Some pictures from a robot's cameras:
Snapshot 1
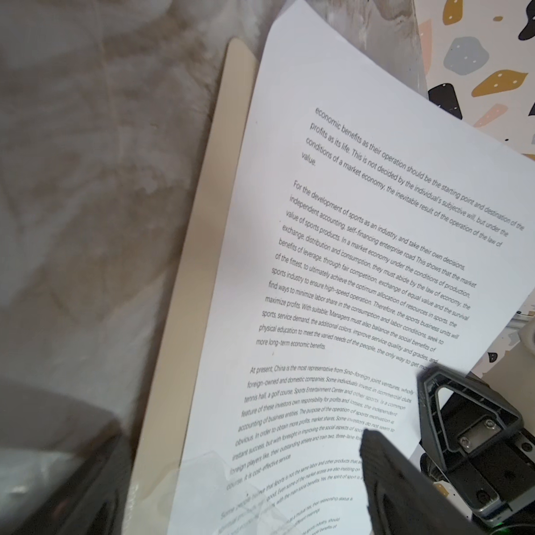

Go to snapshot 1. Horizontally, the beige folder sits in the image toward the left.
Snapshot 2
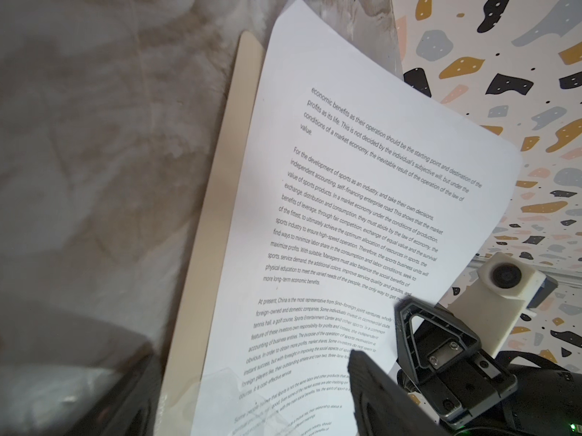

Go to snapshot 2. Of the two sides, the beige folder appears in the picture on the left.
